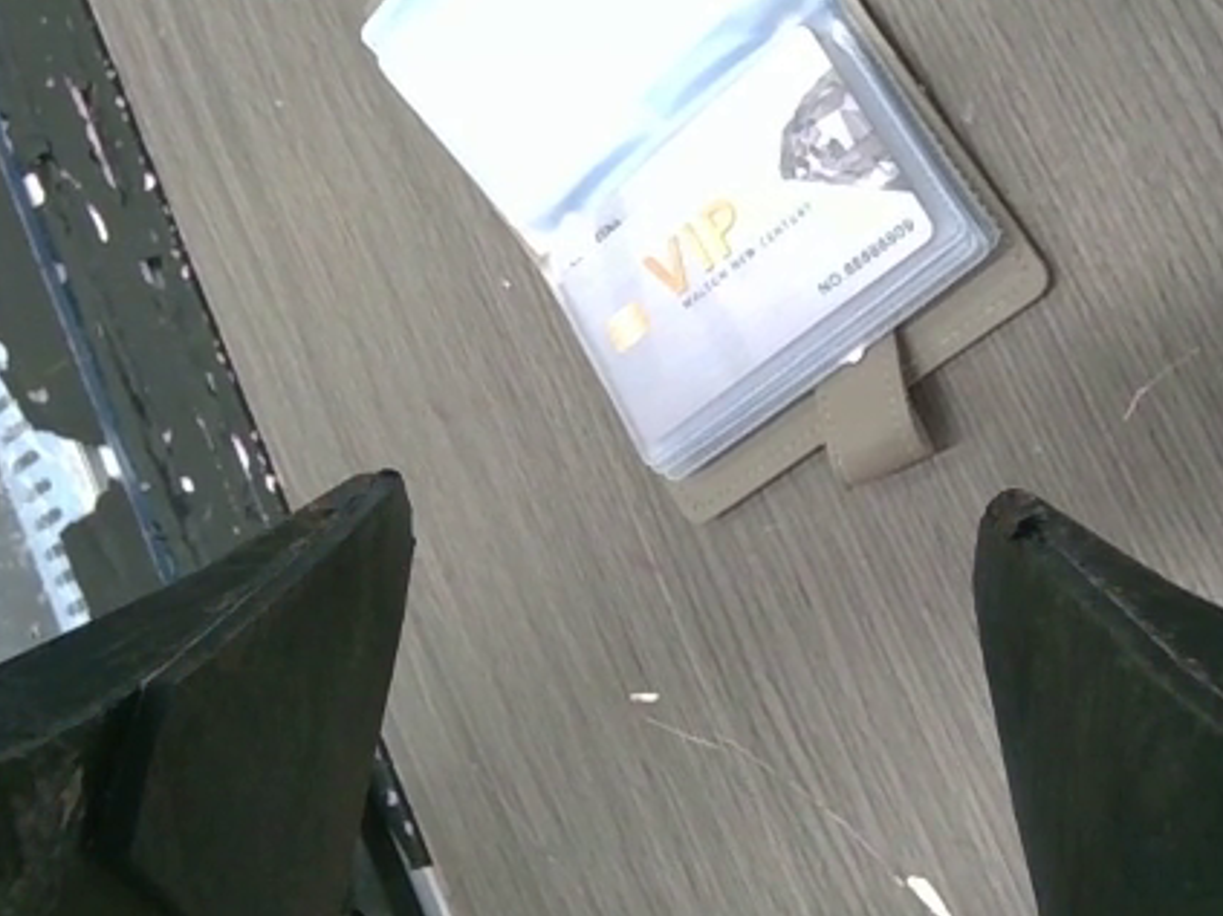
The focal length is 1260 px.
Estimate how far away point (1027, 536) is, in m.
0.127
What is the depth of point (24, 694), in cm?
8.5
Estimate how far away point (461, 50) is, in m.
0.294
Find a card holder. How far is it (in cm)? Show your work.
Position in the image: (686, 134)
Edges: (526, 248), (868, 15)
Size in pixels = sqrt((868 - 526)^2 + (248 - 15)^2) = 414 px
True size: about 9.7 cm
Depth = focal length * true size / size in pixels = 1260 * 9.7 / 414 = 29.5 cm
